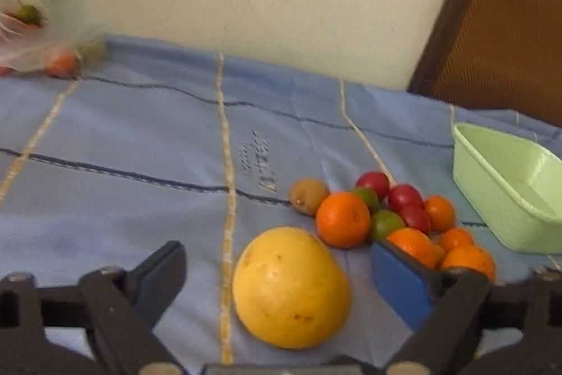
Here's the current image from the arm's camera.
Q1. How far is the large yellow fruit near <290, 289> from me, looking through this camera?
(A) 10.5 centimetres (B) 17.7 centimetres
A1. B

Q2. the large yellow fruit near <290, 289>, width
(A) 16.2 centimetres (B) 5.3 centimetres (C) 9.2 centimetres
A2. B

